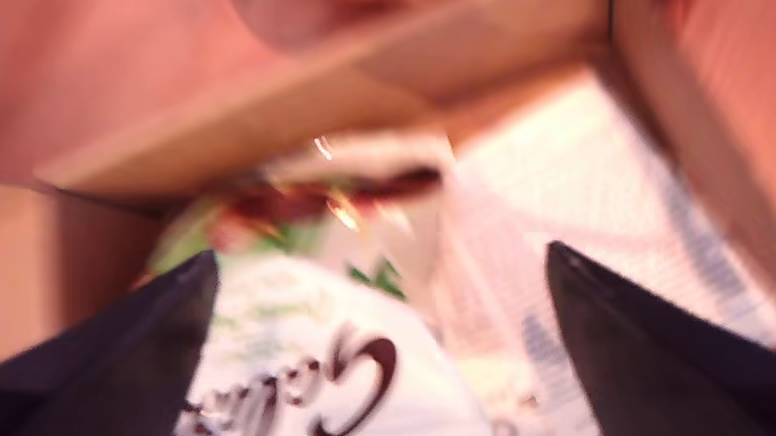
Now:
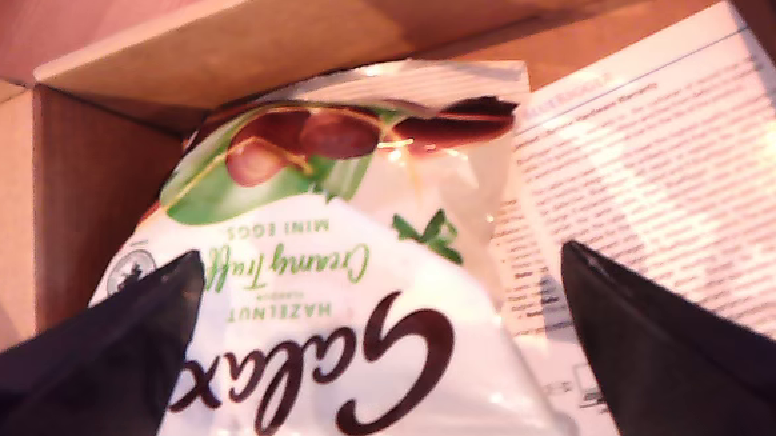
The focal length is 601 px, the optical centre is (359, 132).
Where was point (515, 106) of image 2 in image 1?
[441, 169]
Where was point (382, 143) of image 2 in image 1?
[335, 209]
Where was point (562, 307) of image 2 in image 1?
[495, 330]
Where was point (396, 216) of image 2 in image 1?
[350, 267]
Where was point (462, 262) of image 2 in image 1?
[405, 298]
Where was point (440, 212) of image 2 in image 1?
[386, 260]
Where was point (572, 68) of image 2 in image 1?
[484, 137]
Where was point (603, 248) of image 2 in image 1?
[521, 280]
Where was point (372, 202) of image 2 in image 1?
[330, 257]
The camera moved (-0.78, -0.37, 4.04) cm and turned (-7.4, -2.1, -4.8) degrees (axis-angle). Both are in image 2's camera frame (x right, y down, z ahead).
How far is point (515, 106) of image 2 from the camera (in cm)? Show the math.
Same point in image 1: (441, 169)
Lens distortion: small
Corrected for the turn = (441, 169) rotated by (7.4, 2.1, 4.8) degrees = (463, 99)
Disparity in x = 463 - 515 = -52 px
Pixels from centre = 463 - 359 = 104 px
Depth = (focal length * move right - pixels from centre * move ahead) / disparity = (601 * (-0.78) - 104 * 4.04) / (-52) = (-468.78 - 420.16) / (-52) = -888.94 / (-52) = 17.1 cm
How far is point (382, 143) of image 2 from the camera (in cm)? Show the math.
Same point in image 1: (335, 209)
Lens distortion: small
Corrected for the turn = (335, 209) rotated by (7.4, 2.1, 4.8) degrees = (354, 130)
Disparity in x = 354 - 382 = -28 px
Pixels from centre = 354 - 359 = -5 px
Depth = (focal length * move right - pixels from centre * move ahead) / disparity = (601 * (-0.78) - (-5) * 4.04) / (-28) = (-468.78 - (-20.2)) / (-28) = -448.58 / (-28) = 16.0 cm
